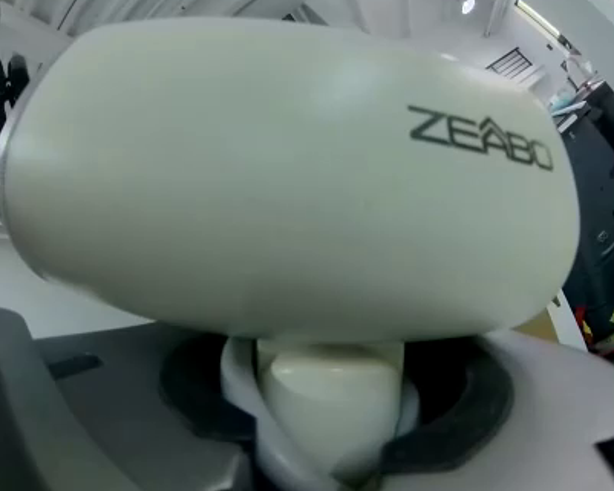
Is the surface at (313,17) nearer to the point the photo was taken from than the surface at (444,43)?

yes

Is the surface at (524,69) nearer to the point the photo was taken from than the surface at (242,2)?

no

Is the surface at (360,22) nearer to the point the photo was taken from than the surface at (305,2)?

no

